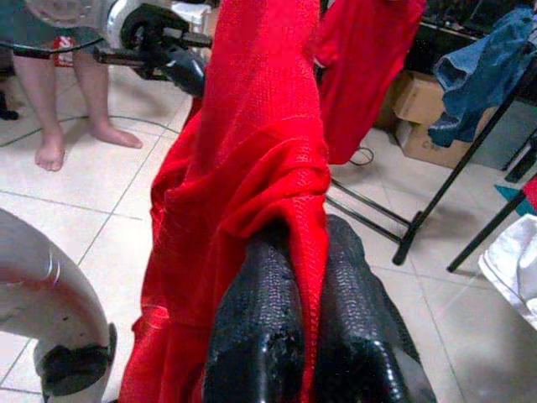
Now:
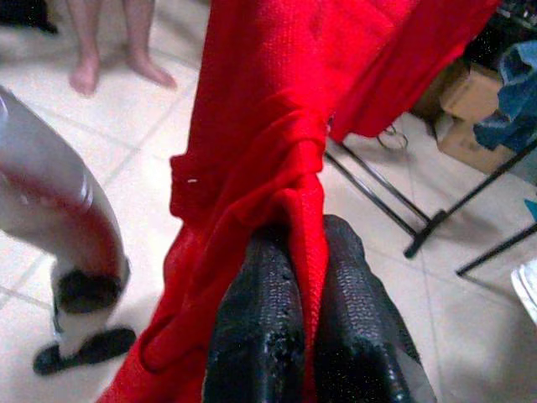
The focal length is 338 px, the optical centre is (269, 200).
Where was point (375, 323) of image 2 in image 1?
on the gripper
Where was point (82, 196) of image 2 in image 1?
[50, 267]
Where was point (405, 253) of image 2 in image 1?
[394, 261]
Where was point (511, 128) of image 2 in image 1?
[461, 124]
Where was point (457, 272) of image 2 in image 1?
[448, 268]
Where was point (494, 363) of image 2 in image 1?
[504, 351]
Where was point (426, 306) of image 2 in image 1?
[425, 309]
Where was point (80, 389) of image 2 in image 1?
out of view
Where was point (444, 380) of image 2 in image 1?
[459, 380]
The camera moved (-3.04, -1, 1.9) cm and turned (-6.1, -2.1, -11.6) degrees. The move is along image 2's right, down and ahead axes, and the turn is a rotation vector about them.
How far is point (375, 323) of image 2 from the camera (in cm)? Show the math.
Same point in image 1: it moves with the camera, so can't triangulate
Depth by eye ~ 5.7 cm
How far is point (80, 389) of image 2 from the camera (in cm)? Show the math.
Same point in image 1: out of view, so can't triangulate
Depth by eye ~ 67.0 cm
